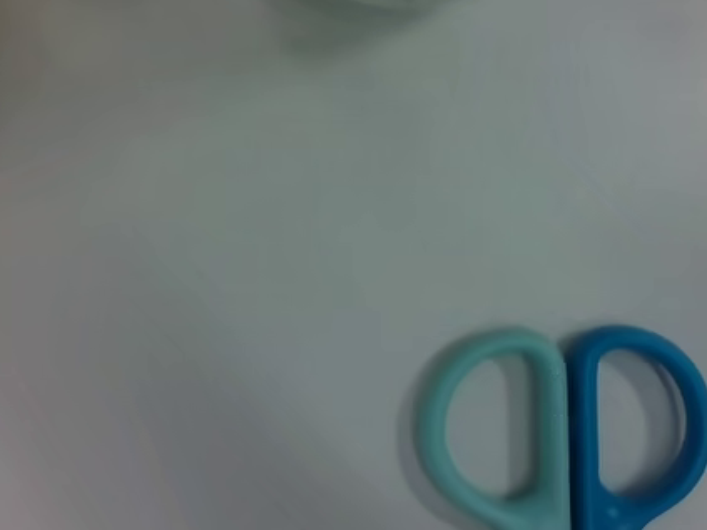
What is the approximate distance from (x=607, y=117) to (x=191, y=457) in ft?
0.326

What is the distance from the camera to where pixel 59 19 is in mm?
175

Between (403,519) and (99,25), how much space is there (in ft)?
0.339

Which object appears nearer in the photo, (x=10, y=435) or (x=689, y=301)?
(x=10, y=435)

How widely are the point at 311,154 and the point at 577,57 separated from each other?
5.4 centimetres

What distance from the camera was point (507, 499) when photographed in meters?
0.190

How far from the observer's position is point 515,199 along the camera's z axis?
190mm

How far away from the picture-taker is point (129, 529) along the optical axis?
178 mm

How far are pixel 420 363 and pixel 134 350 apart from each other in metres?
0.051

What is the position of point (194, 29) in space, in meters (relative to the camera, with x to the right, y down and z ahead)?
(-0.028, -0.042, 0.179)

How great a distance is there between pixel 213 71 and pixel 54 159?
32 mm

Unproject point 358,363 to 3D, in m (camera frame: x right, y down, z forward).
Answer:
(0.001, 0.018, 0.185)

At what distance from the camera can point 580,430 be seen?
0.188 meters

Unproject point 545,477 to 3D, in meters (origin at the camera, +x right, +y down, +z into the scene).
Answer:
(0.035, 0.038, 0.188)

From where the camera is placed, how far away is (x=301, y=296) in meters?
0.183

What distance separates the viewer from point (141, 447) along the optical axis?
178 millimetres

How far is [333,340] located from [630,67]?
0.077 m

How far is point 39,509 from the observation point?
175 millimetres

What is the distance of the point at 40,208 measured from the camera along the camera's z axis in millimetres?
174
